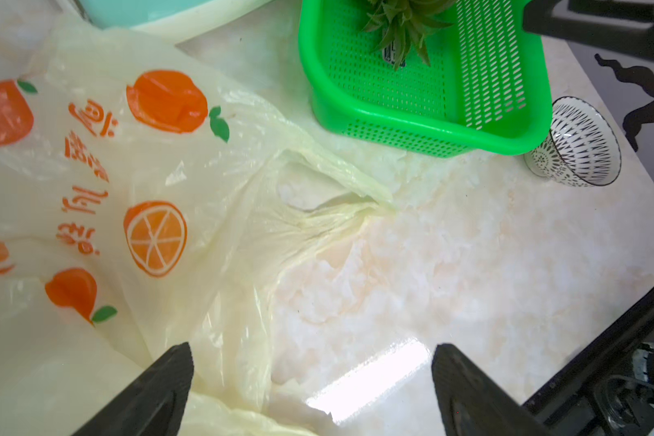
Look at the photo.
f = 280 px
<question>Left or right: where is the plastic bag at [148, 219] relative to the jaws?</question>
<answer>Left</answer>
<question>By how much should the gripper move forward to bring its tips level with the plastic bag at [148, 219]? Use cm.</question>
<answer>10.9 cm</answer>
